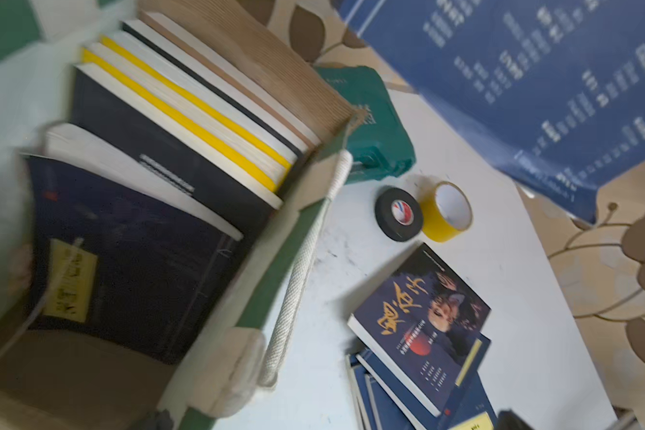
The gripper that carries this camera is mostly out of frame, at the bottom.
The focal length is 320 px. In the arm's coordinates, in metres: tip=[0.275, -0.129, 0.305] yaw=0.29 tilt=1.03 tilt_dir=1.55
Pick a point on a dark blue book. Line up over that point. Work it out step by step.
Dark blue book: at (418, 322)
Going straight down, the gripper lands at: (198, 429)
Error right in the image ≈ 0.255 m
Error up in the image ≈ 0.119 m
Image right, in the arm's axes = (cos(yaw), sin(yaw)) = (cos(0.29), sin(0.29)) = (0.958, 0.286)
Image up, in the arm's axes = (-sin(yaw), cos(yaw)) = (-0.286, 0.958)
Move = error right * image right + error up * image up = 0.255 * (0.958, 0.286) + 0.119 * (-0.286, 0.958) = (0.210, 0.187) m
Target = tip + move = (0.275, -0.129) + (0.210, 0.187) = (0.485, 0.058) m
Distance to move = sqrt(0.210^2 + 0.187^2) = 0.281 m
Already lined up (within 0.02 m)? 0.281 >= 0.02, so no
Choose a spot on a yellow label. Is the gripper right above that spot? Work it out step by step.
Yellow label: at (69, 300)
Going straight down, the gripper lands at: (198, 429)
Error right in the image ≈ -0.127 m
Error up in the image ≈ 0.091 m
Image right, in the arm's axes = (cos(yaw), sin(yaw)) = (cos(0.29), sin(0.29)) = (0.958, 0.286)
Image up, in the arm's axes = (-sin(yaw), cos(yaw)) = (-0.286, 0.958)
Move = error right * image right + error up * image up = -0.127 * (0.958, 0.286) + 0.091 * (-0.286, 0.958) = (-0.148, 0.051) m
Target = tip + move = (0.275, -0.129) + (-0.148, 0.051) = (0.127, -0.078) m
Distance to move = sqrt((-0.148)^2 + 0.051^2) = 0.157 m
Lined up (within 0.02 m)? 0.157 >= 0.02, so no
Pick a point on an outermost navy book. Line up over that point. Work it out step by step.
Outermost navy book: at (134, 286)
Going straight down, the gripper lands at: (198, 429)
Error right in the image ≈ -0.078 m
Error up in the image ≈ 0.097 m
Image right, in the arm's axes = (cos(yaw), sin(yaw)) = (cos(0.29), sin(0.29)) = (0.958, 0.286)
Image up, in the arm's axes = (-sin(yaw), cos(yaw)) = (-0.286, 0.958)
Move = error right * image right + error up * image up = -0.078 * (0.958, 0.286) + 0.097 * (-0.286, 0.958) = (-0.102, 0.071) m
Target = tip + move = (0.275, -0.129) + (-0.102, 0.071) = (0.173, -0.058) m
Distance to move = sqrt((-0.102)^2 + 0.071^2) = 0.124 m
Already lined up (within 0.02 m)? 0.124 >= 0.02, so no
